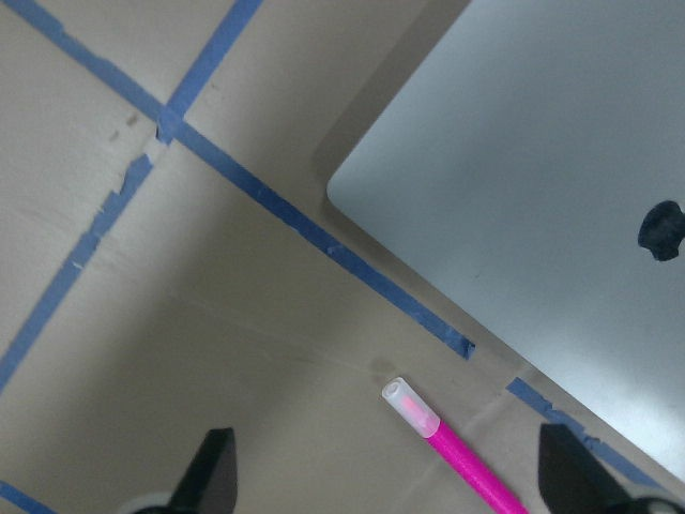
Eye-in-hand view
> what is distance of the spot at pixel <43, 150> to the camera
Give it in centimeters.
~25.3cm
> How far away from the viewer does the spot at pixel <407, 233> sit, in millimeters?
~263mm
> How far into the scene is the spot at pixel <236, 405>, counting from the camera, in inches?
~11.6in
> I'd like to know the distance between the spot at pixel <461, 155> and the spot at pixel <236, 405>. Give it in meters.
~0.191m
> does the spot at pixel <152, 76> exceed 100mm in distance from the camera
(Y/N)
Y
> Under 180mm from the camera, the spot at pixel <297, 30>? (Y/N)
N
